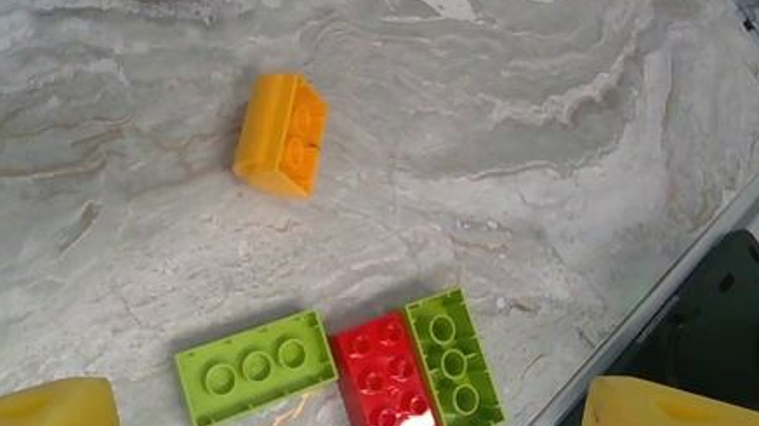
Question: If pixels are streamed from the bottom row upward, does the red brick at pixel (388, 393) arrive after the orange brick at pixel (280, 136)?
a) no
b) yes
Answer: a

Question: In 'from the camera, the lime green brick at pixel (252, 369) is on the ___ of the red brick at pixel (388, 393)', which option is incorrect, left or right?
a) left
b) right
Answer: b

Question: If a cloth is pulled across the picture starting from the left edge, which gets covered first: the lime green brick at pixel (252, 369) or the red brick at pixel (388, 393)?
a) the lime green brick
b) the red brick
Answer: a

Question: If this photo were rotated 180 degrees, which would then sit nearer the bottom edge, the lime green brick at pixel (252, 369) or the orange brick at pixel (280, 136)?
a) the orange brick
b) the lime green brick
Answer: a

